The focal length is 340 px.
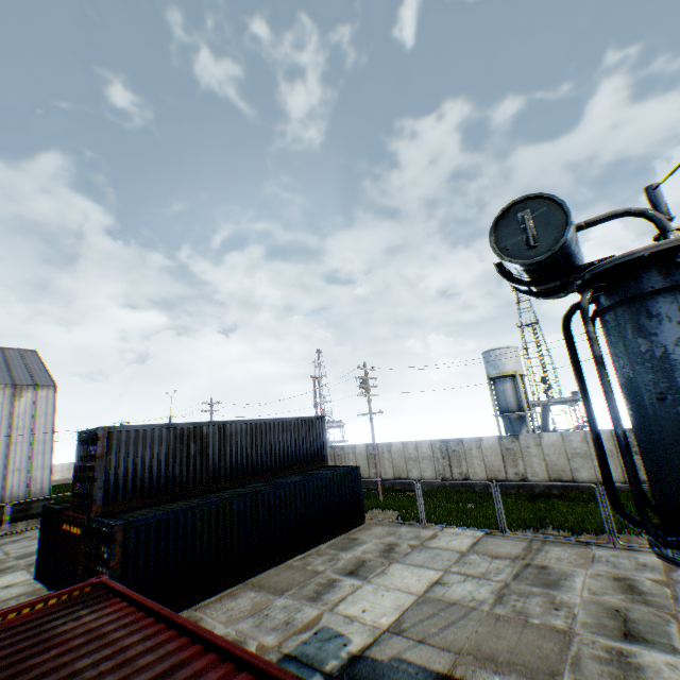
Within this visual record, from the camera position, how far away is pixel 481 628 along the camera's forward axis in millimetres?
8430

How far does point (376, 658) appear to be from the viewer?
7730 mm

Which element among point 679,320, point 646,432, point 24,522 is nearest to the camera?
point 679,320

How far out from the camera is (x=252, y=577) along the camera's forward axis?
1284 cm

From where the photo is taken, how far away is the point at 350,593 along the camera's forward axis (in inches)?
428

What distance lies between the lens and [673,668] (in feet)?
21.7

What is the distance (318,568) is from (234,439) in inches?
266

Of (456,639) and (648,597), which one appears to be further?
(648,597)

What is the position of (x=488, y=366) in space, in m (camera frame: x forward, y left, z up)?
(41.00, -17.87, -3.14)

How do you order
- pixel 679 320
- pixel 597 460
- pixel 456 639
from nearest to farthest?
pixel 679 320 → pixel 597 460 → pixel 456 639

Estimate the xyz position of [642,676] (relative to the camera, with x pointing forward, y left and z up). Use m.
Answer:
(6.50, -5.78, -6.43)

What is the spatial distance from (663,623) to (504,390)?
1324 inches

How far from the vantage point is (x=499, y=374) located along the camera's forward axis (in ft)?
130

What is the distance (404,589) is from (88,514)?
36.6 feet

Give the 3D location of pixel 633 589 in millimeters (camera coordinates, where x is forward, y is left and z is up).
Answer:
(9523, -8229, -6979)

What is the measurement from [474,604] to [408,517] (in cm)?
904

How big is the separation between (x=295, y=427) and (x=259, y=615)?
1008 centimetres

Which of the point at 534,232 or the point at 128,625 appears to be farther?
the point at 128,625

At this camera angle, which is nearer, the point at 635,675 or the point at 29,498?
the point at 635,675

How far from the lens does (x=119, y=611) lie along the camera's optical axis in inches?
190

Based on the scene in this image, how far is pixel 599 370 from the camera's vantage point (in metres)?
3.37

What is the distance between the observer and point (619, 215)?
3592mm

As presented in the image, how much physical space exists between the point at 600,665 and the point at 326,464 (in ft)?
50.0
